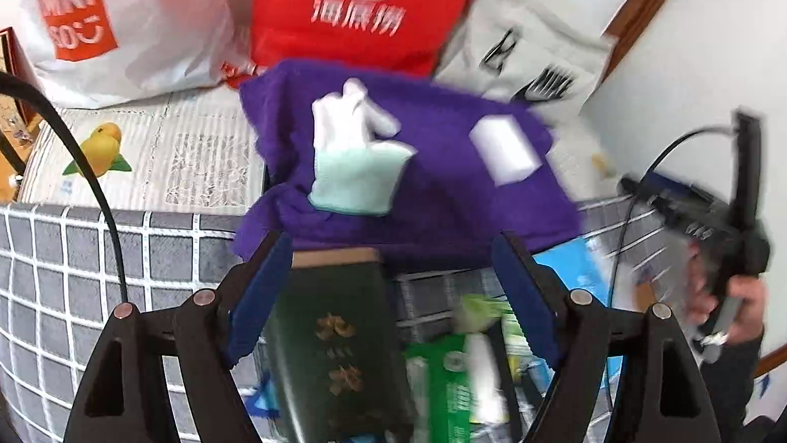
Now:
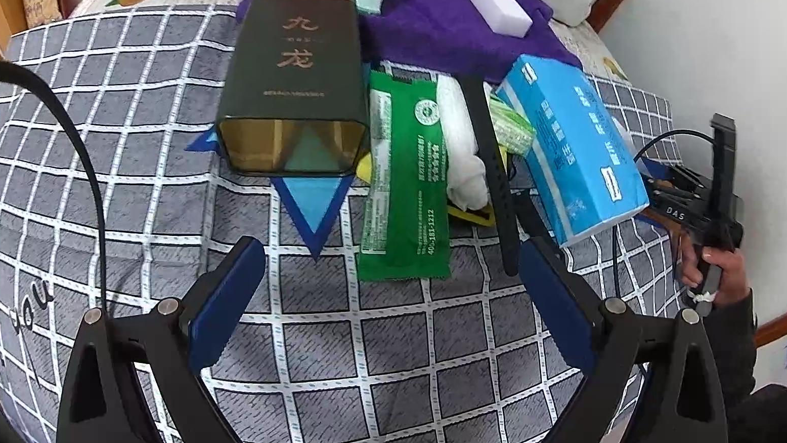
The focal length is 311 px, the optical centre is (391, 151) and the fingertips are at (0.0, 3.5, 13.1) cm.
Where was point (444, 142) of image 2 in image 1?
[469, 381]
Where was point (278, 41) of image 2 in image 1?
[320, 358]
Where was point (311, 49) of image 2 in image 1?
[356, 363]
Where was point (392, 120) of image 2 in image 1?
[426, 384]
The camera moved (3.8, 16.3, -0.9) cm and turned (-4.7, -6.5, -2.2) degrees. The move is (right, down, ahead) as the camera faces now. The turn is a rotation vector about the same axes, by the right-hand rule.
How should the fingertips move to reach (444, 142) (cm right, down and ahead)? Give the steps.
Match in image 1: (469, 381)
Lens distortion: too large to triangulate
Depth by eye ≈ 19.0 cm
Right of the camera = (x - centre x) × depth / focal length = (444 - 391) × 19.0 / 311 = 3.2 cm
Down from the camera = (y - centre y) × depth / focal length = (142 - 151) × 19.0 / 311 = -0.5 cm
From the fingertips = (right, down, depth) - fingertips = (3.2, -0.5, 19.0) - (0.0, 3.5, 13.1) = (3.2, -4.0, 5.9) cm
Between the fingers? no
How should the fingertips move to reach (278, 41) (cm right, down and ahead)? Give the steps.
Match in image 1: (320, 358)
Lens distortion: too large to triangulate
Depth by eye ≈ 16.1 cm
Right of the camera ≈ -6.5 cm
Down from the camera ≈ -6.3 cm
From the fingertips = (right, down, depth) - fingertips = (-6.5, -6.3, 16.1) - (0.0, 3.5, 13.1) = (-6.5, -9.8, 3.0) cm
Between the fingers? no
